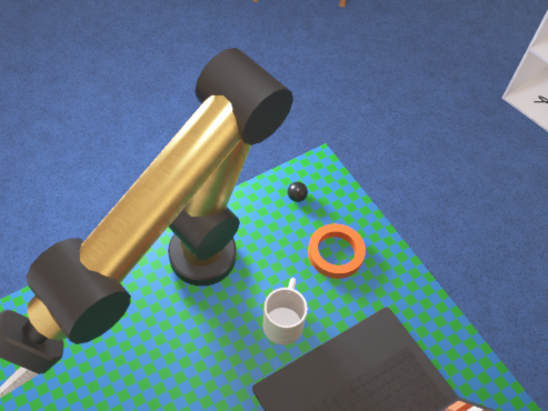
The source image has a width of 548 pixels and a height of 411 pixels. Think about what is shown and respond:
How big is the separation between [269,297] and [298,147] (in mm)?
1346

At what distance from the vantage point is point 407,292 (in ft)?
4.128

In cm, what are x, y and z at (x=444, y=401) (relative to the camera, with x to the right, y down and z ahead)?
(29.5, 34.2, 113.9)

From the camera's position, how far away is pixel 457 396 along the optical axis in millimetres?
1146

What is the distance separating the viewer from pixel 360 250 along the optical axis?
127.5 cm

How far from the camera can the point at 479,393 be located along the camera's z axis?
116.2 cm

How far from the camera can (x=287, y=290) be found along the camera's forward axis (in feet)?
3.791

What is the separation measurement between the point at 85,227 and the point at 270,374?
1270 millimetres

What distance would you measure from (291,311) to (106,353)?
0.357 metres

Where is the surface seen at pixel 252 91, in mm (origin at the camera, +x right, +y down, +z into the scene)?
(-31, -164, 923)

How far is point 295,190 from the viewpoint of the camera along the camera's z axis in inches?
52.10

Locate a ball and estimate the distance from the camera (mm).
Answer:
(297, 191), 1322 mm

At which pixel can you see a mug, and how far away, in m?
[285,313], 1.218 m

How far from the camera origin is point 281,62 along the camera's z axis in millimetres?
2656

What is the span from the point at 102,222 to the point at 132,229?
49 mm

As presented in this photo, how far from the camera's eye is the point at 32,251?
2.150 metres
